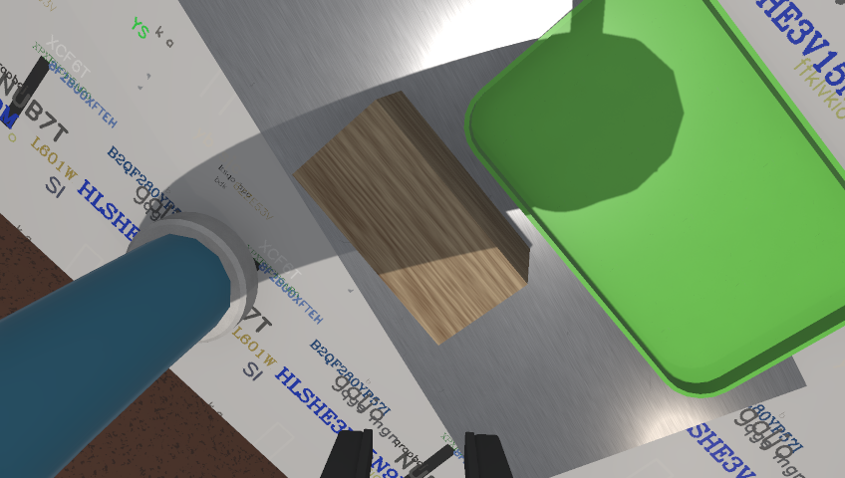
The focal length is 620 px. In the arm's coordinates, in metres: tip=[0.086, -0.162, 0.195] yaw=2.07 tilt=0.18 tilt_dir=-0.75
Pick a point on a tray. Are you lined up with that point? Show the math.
Tray: at (673, 185)
Spot straight below the gripper: (494, 199)
Offset right in the picture ≈ 0.101 m
Offset up in the picture ≈ 0.017 m
Picture right, in the arm's axes = (cos(yaw), sin(yaw)) = (cos(2.07), sin(2.07)) = (-0.479, 0.878)
Picture up, in the arm's axes = (-sin(yaw), cos(yaw)) = (-0.878, -0.479)
Move = offset right × picture right + offset up × picture up = 0.101 × (-0.479, 0.878) + 0.017 × (-0.878, -0.479) = (-0.063, 0.081) m
Goal = tip + move = (0.086, -0.162) + (-0.063, 0.081) = (0.023, -0.081) m
Length of the move = √((-0.063)² + 0.081²) = 0.103 m
Lined up (within 0.02 m)? 0.103 ≥ 0.02, so no
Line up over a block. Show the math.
Block: at (417, 217)
Spot straight below the gripper: (494, 199)
Offset right in the picture ≈ -0.037 m
Offset up in the picture ≈ 0.002 m
Picture right, in the arm's axes = (cos(yaw), sin(yaw)) = (cos(2.07), sin(2.07)) = (-0.479, 0.878)
Picture up, in the arm's axes = (-sin(yaw), cos(yaw)) = (-0.878, -0.479)
Move = offset right × picture right + offset up × picture up = -0.037 × (-0.479, 0.878) + 0.002 × (-0.878, -0.479) = (0.016, -0.033) m
Goal = tip + move = (0.086, -0.162) + (0.016, -0.033) = (0.102, -0.195) m
Length of the move = √(0.016² + (-0.033)²) = 0.037 m
Lined up before moving (within 0.02 m)? 0.037 ≥ 0.02, so no
